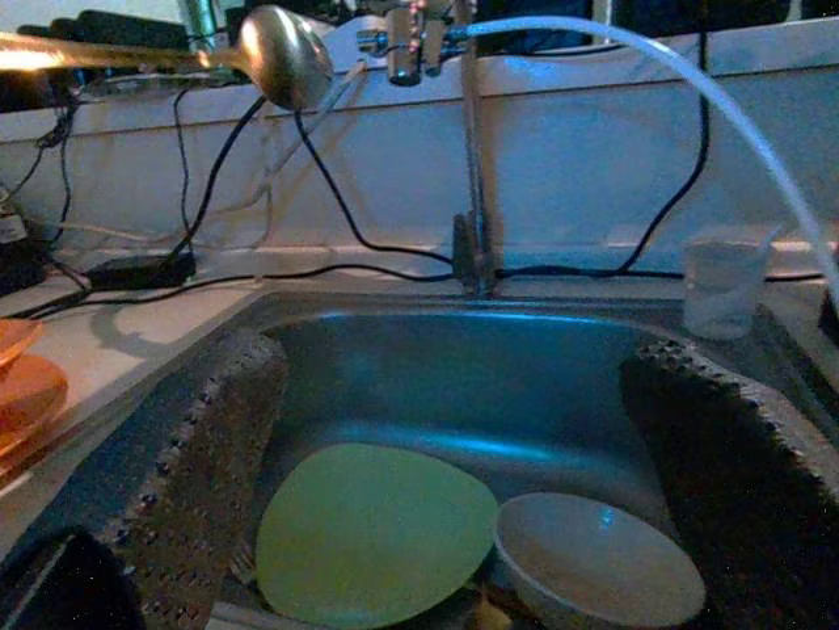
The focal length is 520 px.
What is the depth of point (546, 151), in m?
0.533
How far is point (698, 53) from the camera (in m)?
0.430
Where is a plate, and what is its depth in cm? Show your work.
Pixel: (374, 532)
Endpoints: (262, 518), (483, 559)
Size in pixels = sqrt((483 - 262)^2 + (559 - 518)^2) = 225 px
Actual size: about 21.6 cm
Distance from the camera = focal length * actual size / size in pixels = 520 * 21.6 / 225 = 49.9 cm
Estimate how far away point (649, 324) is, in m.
0.462
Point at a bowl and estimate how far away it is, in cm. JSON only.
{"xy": [597, 558], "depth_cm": 41.6}
